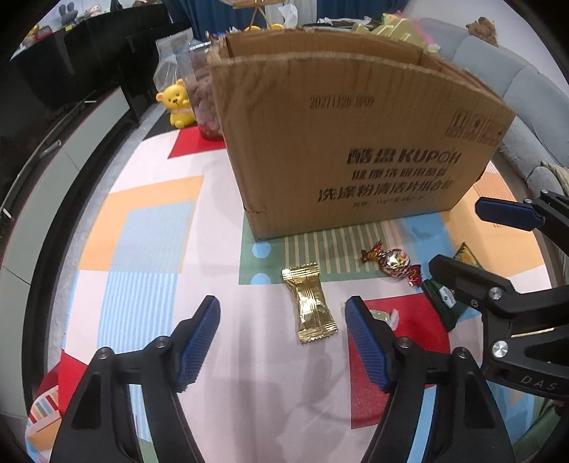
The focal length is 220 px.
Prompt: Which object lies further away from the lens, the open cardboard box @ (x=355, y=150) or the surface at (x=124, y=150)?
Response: the surface at (x=124, y=150)

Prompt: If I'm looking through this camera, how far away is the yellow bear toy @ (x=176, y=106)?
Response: around 28.6 centimetres

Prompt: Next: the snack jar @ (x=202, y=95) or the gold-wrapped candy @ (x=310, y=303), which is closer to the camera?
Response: the gold-wrapped candy

